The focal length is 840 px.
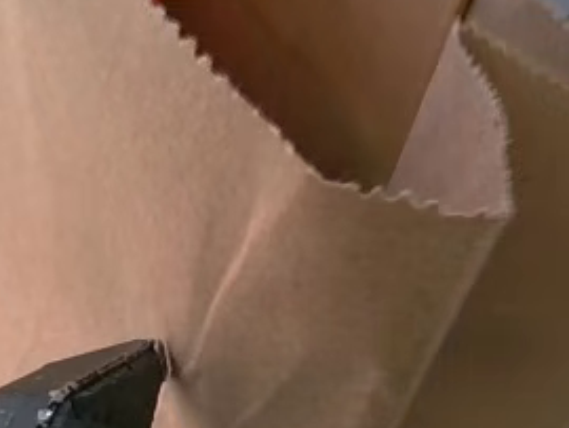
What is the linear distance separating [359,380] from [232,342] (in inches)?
0.63

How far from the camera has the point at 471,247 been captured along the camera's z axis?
0.074 metres

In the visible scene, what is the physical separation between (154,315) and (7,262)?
4.2 cm

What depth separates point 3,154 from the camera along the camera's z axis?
5.01 inches

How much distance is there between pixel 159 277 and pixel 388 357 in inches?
1.29

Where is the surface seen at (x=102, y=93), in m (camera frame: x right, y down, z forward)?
(-0.021, -0.014, 0.104)

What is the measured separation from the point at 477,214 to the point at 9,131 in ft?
0.249

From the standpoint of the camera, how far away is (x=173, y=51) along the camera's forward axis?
92mm

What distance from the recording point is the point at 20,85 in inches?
4.67

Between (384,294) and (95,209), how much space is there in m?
0.046

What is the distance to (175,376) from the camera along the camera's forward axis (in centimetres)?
10.1

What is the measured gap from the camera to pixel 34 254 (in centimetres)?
12.5

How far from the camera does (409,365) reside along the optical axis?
8.2cm

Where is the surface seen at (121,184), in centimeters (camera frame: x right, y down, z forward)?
(-1.9, -0.3, 10.4)

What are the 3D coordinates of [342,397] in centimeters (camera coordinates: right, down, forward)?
(0.6, 1.9, 8.5)

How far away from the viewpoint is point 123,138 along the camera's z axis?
0.335 ft

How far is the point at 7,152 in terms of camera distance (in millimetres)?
126
